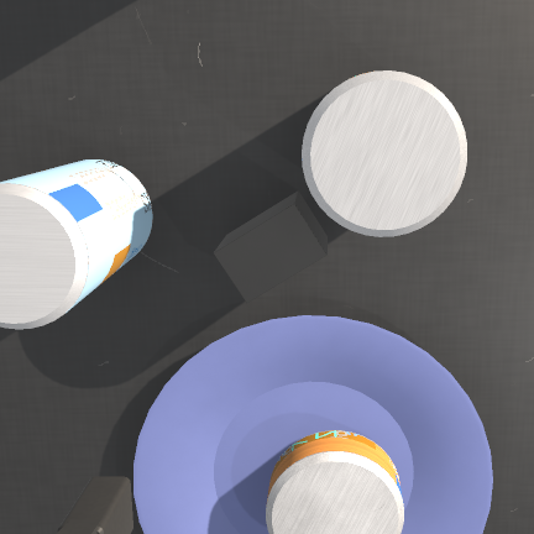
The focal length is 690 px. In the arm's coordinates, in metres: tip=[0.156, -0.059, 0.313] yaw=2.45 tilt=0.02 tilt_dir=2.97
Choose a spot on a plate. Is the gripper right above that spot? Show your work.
Plate: pixel (297, 396)
Going straight down, the gripper lands at: (331, 215)
Error right in the image ≈ -0.022 m
Error up in the image ≈ -0.117 m
Image right, in the arm's axes = (cos(yaw), sin(yaw)) = (cos(2.45), sin(2.45)) = (-0.770, 0.638)
Image up, in the arm's axes = (-sin(yaw), cos(yaw)) = (-0.638, -0.770)
Move = error right * image right + error up * image up = -0.022 * (-0.770, 0.638) + (-0.117) * (-0.638, -0.770) = (0.092, 0.076) m
Target = tip + move = (0.156, -0.059) + (0.092, 0.076) = (0.248, 0.017) m
Length of the move = sqrt(0.092^2 + 0.076^2) = 0.119 m
Lined up (within 0.02 m)? 0.119 >= 0.02, so no
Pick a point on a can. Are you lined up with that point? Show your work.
Can: pixel (385, 153)
Going straight down, the gripper lands at: (331, 215)
Error right in the image ≈ 0.022 m
Error up in the image ≈ 0.047 m
Image right, in the arm's axes = (cos(yaw), sin(yaw)) = (cos(2.45), sin(2.45)) = (-0.770, 0.638)
Image up, in the arm's axes = (-sin(yaw), cos(yaw)) = (-0.638, -0.770)
Move = error right * image right + error up * image up = 0.022 * (-0.770, 0.638) + 0.047 * (-0.638, -0.770) = (-0.047, -0.022) m
Target = tip + move = (0.156, -0.059) + (-0.047, -0.022) = (0.109, -0.081) m
Length of the move = sqrt((-0.047)^2 + (-0.022)^2) = 0.052 m
Lined up (within 0.02 m)? 0.052 >= 0.02, so no
